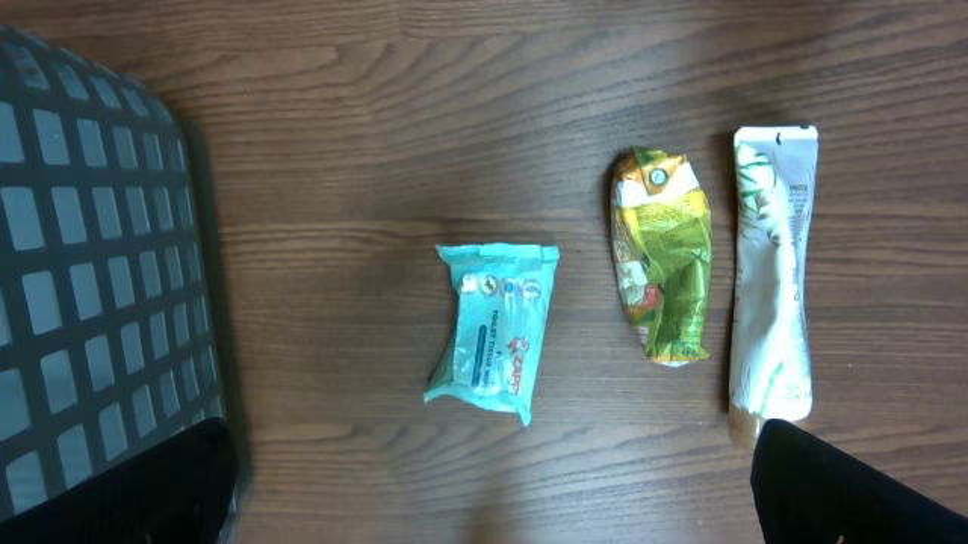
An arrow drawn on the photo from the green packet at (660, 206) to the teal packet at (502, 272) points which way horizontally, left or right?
Left.
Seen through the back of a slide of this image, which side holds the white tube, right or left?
Left.
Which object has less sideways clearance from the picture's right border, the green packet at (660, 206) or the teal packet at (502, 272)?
The green packet.
